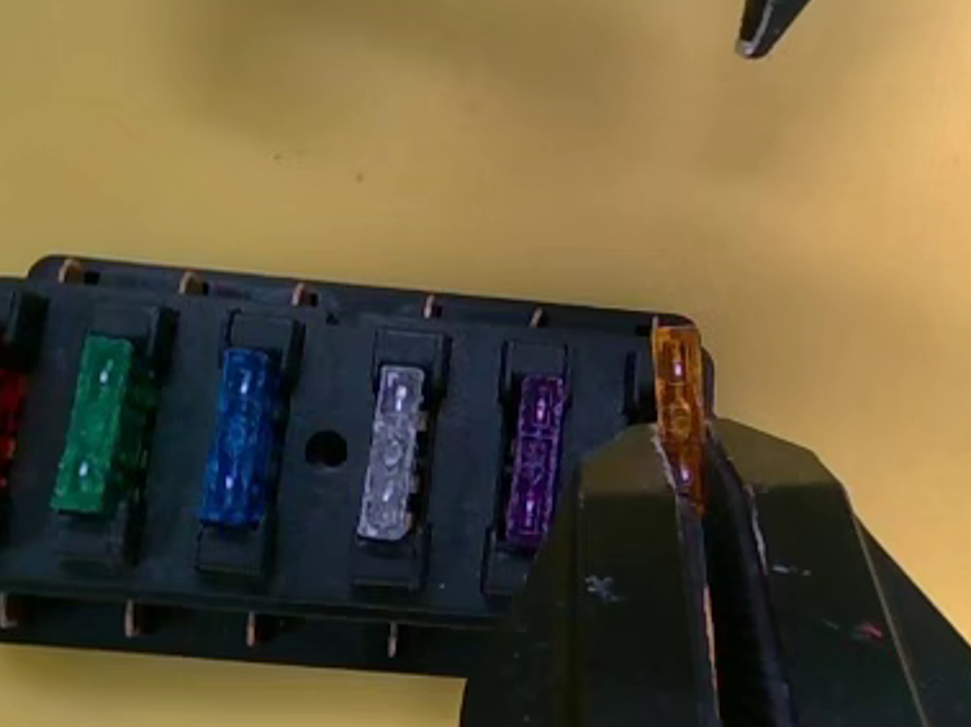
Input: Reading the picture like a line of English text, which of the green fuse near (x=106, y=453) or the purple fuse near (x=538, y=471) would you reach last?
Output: The purple fuse.
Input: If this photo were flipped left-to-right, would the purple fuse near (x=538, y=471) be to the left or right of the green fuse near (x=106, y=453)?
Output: Left.
